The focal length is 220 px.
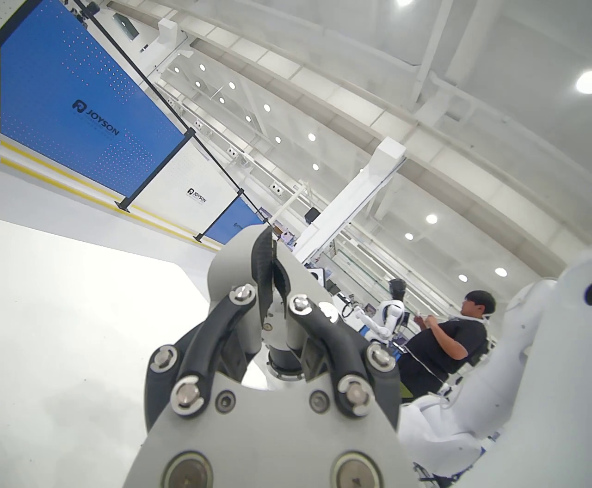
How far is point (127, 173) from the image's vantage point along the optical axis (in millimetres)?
2193

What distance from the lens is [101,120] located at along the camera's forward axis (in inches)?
67.98

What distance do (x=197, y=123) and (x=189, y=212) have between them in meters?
5.58

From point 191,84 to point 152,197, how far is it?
23.541 ft

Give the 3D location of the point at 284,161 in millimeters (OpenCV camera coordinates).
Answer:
(141, -2909, 7539)

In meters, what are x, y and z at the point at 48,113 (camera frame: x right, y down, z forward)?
(-1.682, -0.964, 1.437)

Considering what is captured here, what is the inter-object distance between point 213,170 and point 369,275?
19.442 ft

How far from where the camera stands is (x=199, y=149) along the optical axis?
8.576ft

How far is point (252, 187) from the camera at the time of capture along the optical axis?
7.61 metres

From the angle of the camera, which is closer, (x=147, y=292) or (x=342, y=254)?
(x=147, y=292)

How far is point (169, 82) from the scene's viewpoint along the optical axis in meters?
7.47

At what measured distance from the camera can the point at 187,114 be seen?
23.748 ft

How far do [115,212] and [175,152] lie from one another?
0.89m

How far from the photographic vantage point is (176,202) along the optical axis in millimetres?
2920

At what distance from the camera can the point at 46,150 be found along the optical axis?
157.6 cm

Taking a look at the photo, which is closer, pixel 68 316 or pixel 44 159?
pixel 68 316

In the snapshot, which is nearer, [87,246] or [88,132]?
[87,246]

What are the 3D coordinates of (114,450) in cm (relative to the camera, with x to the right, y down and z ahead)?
(-19.7, 24.3, 23.6)

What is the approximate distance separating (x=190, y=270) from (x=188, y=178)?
116.9 centimetres

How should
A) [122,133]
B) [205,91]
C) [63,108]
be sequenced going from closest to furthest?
[63,108], [122,133], [205,91]

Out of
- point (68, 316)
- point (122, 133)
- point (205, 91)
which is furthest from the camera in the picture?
point (205, 91)

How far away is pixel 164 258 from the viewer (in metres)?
2.27

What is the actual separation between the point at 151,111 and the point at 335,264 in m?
6.42
